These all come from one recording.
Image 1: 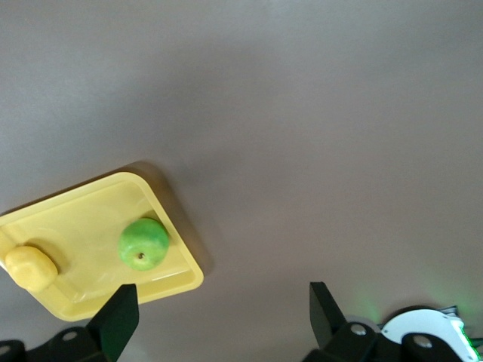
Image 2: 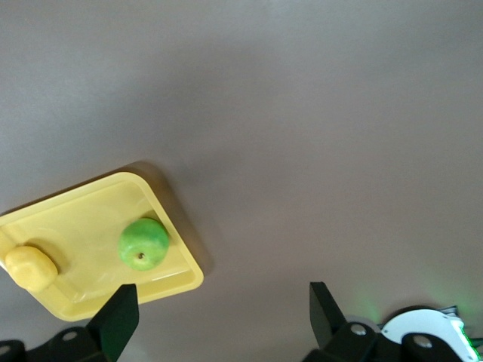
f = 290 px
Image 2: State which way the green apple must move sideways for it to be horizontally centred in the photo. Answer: Right.
